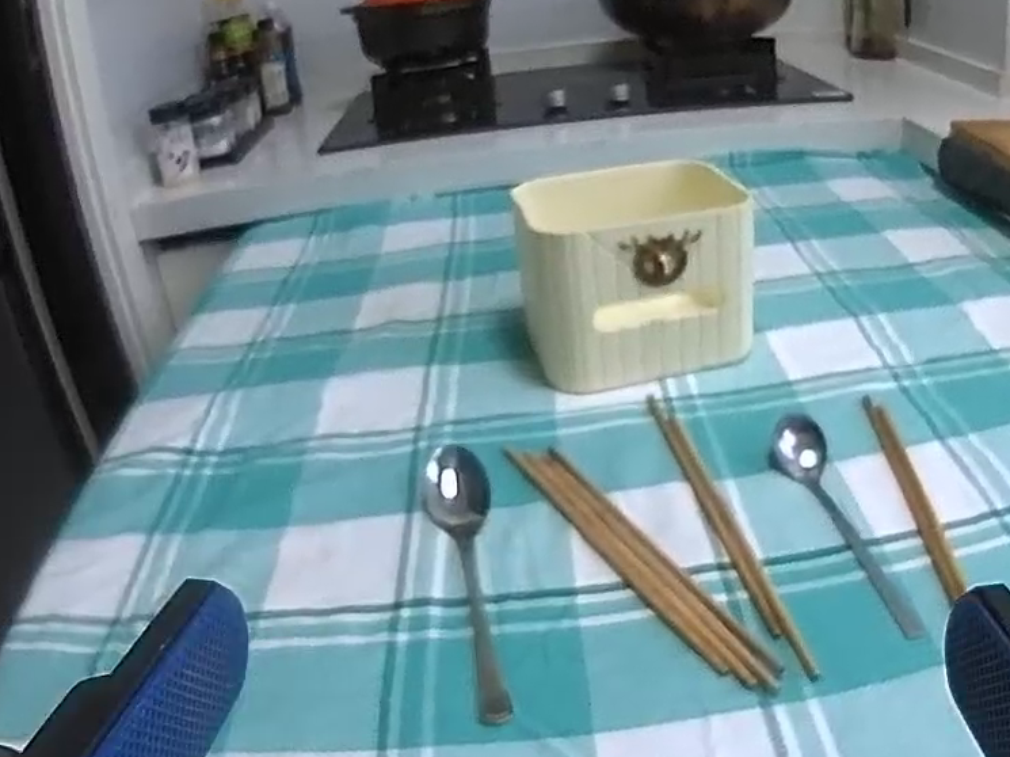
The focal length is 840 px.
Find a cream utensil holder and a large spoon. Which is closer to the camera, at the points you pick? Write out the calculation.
Cream utensil holder: at (639, 258), depth: about 55.2 cm
Large spoon: at (458, 491), depth: about 48.0 cm
Compare the depths: 48.0 < 55.2
Closer to the camera: large spoon
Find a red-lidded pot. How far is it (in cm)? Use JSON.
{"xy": [429, 19], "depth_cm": 111.4}
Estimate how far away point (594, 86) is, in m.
1.26
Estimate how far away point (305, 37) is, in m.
1.40
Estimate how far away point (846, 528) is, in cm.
44.5
